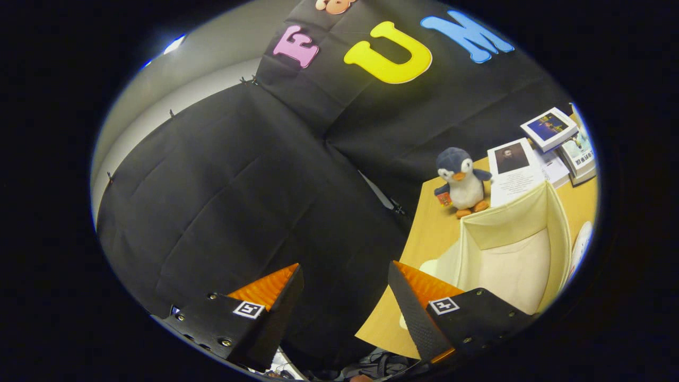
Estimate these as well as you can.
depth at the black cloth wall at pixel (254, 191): 68.8 centimetres
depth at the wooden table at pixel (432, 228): 54.7 centimetres
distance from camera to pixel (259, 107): 77.6 centimetres
